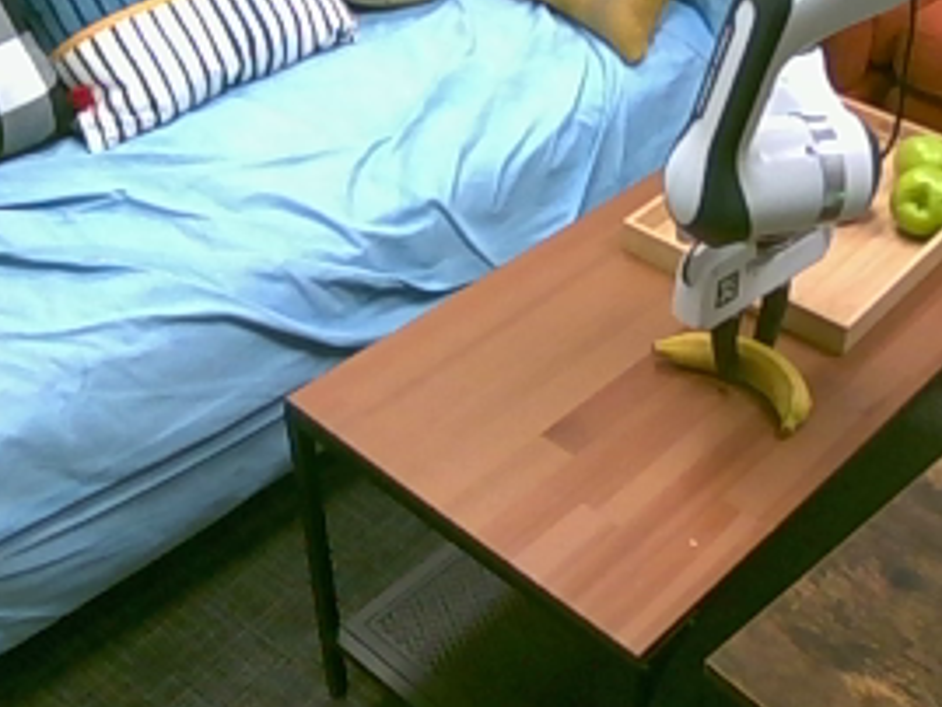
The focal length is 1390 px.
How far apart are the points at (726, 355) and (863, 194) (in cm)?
25.9
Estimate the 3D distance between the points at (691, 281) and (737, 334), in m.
0.104
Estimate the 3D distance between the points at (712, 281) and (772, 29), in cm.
29.7
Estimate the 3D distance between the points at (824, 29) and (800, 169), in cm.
14.0
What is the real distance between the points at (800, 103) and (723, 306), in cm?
21.4
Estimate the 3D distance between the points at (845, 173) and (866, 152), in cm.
2.7
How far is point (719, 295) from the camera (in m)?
1.261
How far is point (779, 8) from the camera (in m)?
1.008
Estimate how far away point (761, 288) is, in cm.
130.7
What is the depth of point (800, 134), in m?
1.129
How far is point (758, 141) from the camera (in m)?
1.073
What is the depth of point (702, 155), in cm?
110.7
